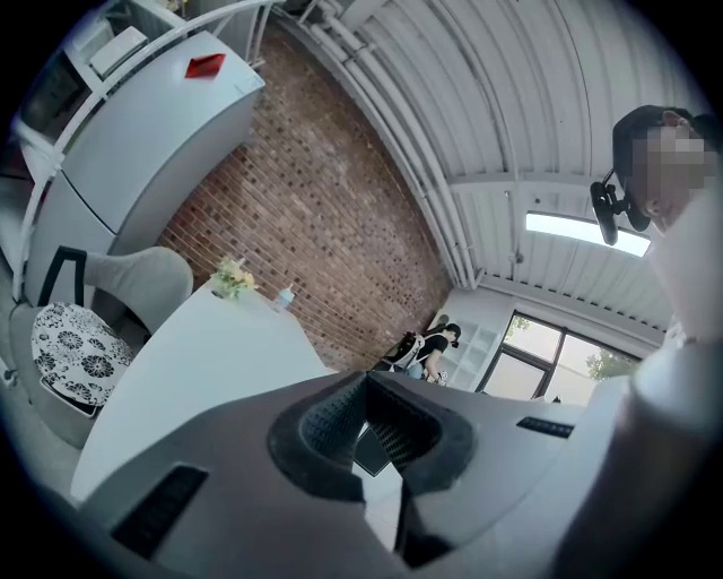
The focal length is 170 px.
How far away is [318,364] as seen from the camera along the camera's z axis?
0.734 m

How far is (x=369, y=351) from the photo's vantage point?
2158 mm

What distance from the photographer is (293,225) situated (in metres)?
1.240

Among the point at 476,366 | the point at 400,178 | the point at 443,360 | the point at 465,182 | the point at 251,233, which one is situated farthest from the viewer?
the point at 443,360

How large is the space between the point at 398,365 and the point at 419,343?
31.1 cm

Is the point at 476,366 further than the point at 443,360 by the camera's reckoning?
No

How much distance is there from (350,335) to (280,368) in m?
1.425

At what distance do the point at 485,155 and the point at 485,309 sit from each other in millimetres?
2327

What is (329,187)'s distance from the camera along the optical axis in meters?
1.311

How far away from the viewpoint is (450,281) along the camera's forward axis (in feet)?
9.798

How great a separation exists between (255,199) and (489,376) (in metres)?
3.732

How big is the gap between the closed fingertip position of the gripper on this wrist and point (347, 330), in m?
1.797

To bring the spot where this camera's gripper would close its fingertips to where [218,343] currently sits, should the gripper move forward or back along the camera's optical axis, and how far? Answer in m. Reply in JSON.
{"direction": "forward", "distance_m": 0.252}

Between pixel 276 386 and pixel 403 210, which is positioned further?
pixel 403 210

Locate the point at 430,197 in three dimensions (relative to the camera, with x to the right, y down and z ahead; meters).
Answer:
(0.760, -1.014, 1.720)

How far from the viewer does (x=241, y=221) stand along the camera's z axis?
100.9cm

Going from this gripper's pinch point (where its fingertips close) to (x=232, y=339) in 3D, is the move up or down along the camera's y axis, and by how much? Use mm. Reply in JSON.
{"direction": "down", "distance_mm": 104}

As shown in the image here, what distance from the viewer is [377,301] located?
6.549 ft

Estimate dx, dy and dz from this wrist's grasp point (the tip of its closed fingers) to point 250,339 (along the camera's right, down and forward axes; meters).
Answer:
(-0.395, 0.127, 0.397)

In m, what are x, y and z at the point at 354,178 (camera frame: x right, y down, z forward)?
(-0.086, -1.006, 1.413)

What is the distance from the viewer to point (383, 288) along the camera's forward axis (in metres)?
1.999

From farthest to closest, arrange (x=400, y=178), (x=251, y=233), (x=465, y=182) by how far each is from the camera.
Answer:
(x=400, y=178) → (x=465, y=182) → (x=251, y=233)

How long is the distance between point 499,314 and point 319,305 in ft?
9.195

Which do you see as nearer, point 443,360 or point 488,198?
point 488,198

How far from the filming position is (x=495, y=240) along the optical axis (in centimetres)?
202.9

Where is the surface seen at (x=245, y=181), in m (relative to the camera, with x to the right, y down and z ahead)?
(-0.826, -0.742, 0.942)

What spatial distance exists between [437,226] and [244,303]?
225.9 cm
